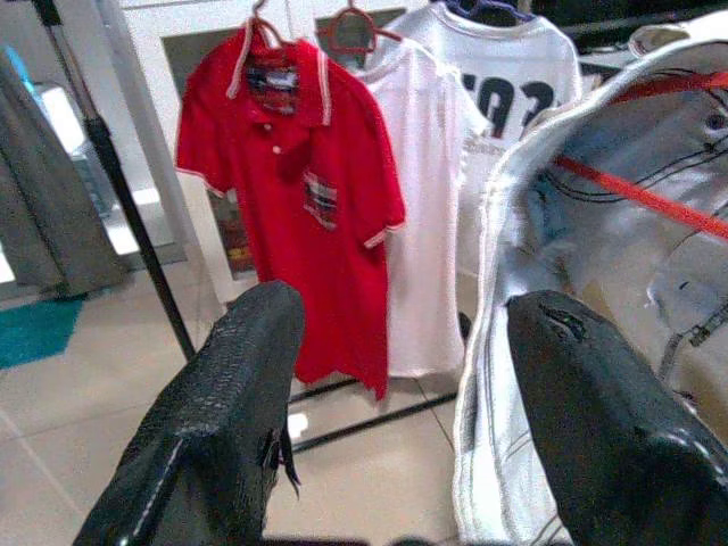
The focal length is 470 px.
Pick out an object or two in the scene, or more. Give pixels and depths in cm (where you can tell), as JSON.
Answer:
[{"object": "white garment", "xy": [592, 261]}, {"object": "white shirt", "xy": [428, 192], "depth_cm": 76.3}]

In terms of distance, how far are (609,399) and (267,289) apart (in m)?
0.063

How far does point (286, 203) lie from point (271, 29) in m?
0.270

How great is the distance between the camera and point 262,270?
88.5cm

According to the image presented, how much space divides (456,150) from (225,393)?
2.289 ft

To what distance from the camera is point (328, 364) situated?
0.994 m

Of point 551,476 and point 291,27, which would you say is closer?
point 551,476

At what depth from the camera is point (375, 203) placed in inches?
27.82

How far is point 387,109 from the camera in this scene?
71.0cm

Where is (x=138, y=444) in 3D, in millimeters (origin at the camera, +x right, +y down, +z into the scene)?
(-30, 22, 60)

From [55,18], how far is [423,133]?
0.509m

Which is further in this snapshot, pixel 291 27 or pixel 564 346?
pixel 291 27

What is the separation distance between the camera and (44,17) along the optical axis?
573mm

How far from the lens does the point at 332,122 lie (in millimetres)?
671

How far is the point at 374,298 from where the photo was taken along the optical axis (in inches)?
33.06

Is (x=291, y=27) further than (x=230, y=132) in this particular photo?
Yes

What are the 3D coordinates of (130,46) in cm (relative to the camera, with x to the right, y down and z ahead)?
(-54.9, -53.4, 106.3)

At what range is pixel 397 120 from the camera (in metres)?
0.715
